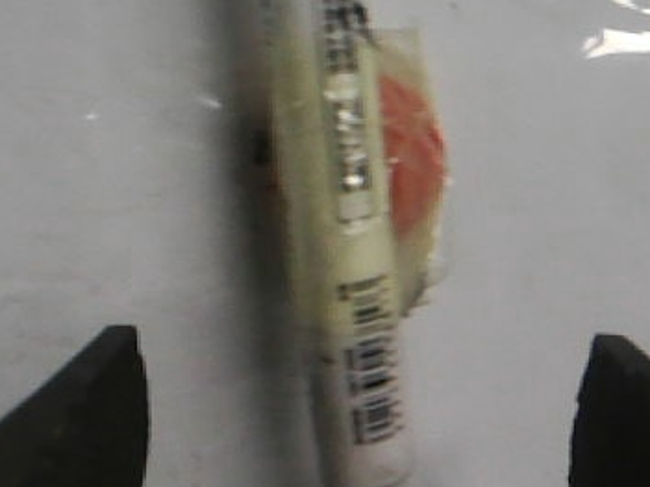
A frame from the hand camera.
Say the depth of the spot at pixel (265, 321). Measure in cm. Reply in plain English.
Maybe 15.6 cm.
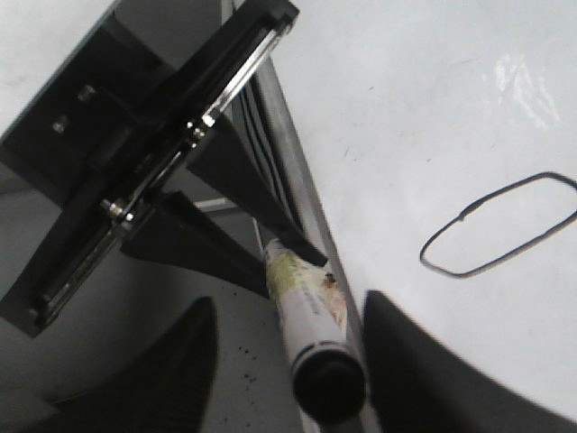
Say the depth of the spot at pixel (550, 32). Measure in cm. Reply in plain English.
Maybe 22.2 cm.
